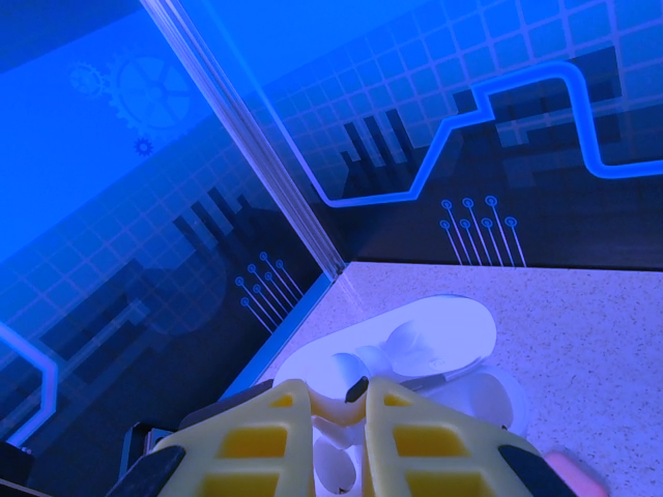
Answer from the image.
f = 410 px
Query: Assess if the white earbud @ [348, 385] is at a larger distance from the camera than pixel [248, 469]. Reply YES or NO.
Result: YES
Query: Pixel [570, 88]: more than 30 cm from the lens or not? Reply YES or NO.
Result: YES
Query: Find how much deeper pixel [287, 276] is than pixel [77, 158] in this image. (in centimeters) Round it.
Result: 27
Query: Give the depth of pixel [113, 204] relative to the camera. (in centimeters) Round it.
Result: 64
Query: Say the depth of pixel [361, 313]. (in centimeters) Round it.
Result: 74
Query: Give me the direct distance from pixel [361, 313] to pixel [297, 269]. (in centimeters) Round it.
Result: 21
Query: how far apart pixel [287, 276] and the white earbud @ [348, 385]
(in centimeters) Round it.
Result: 80
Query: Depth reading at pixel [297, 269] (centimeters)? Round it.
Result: 90
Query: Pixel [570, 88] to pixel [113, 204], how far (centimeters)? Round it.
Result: 65
